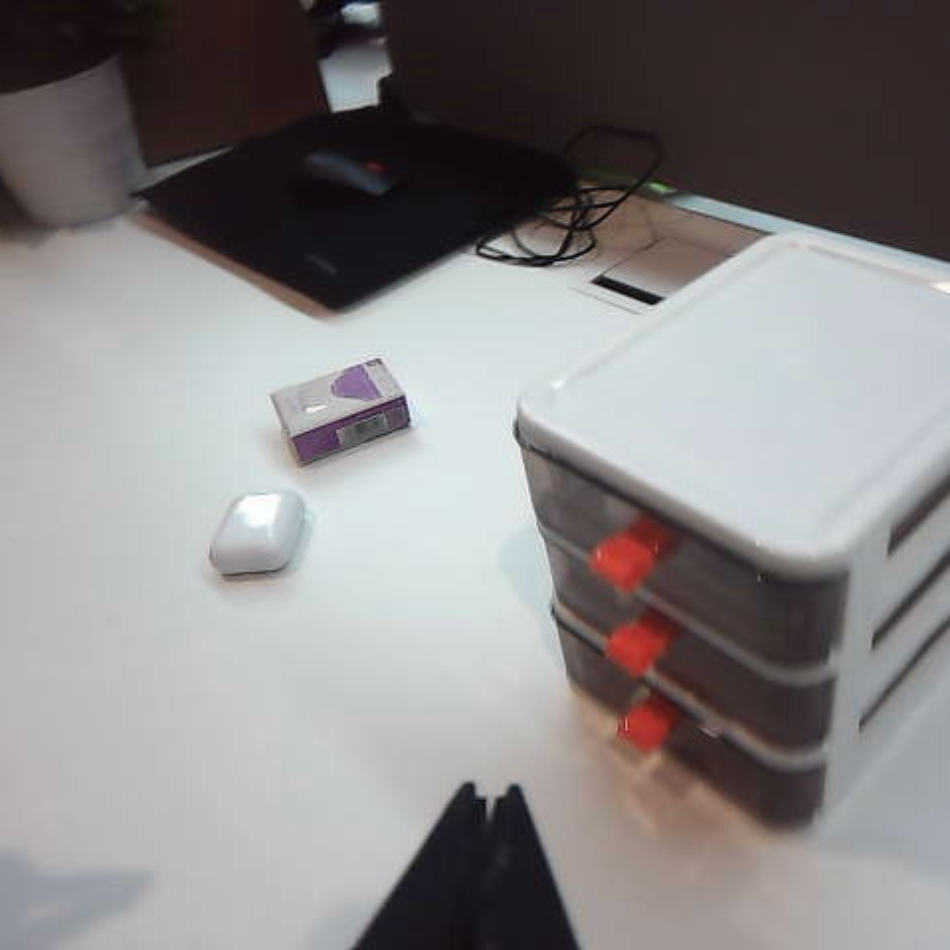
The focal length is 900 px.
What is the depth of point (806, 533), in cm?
25.1
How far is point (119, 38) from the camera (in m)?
0.883
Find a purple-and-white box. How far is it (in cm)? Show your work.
Pixel: (331, 414)
Endpoints: (284, 429), (400, 388)
Apparent size = √((400 - 284)² + (429 - 388)²) = 123 px
True size ≈ 7.5 cm
Depth = focal length · true size / apparent size = 900 · 7.5 / 123 = 54.9 cm
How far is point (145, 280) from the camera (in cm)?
80.0
